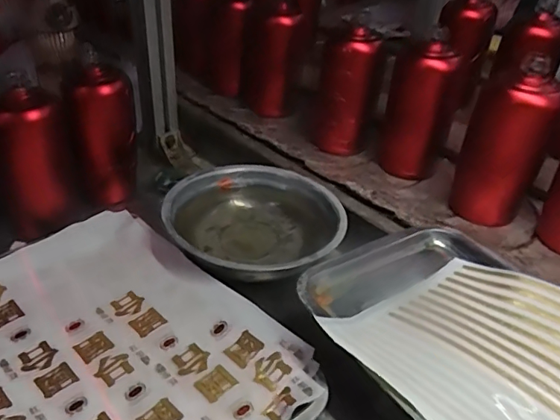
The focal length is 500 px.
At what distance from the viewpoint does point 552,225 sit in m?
0.590

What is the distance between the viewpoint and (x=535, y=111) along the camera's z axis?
1.825 feet

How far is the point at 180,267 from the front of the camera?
1.755ft

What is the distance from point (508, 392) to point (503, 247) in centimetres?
22.4

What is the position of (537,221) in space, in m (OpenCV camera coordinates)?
(0.297, 0.014, 0.619)

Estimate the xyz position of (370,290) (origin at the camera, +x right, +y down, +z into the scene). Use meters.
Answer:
(0.085, 0.076, 0.484)

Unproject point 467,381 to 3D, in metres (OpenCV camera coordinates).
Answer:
(0.146, 0.135, 0.410)

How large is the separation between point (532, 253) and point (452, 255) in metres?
0.120

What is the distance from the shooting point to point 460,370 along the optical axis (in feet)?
1.381

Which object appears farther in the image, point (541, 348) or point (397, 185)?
point (397, 185)

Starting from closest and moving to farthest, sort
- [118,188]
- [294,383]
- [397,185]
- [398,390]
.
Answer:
[398,390] → [294,383] → [118,188] → [397,185]

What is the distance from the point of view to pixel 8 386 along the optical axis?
0.397 m

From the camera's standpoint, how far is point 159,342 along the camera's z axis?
456 millimetres

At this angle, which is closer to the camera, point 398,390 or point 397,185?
point 398,390

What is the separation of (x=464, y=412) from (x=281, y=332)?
0.158 meters

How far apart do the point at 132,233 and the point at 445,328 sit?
0.345 meters

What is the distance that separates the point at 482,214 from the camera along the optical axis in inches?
24.35

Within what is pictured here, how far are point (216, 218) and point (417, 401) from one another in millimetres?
318

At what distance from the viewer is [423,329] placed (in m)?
0.457

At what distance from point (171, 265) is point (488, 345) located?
0.313 metres

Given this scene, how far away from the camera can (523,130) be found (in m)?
0.570

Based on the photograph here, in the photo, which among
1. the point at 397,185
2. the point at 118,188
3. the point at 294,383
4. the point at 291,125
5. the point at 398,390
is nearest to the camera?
the point at 398,390
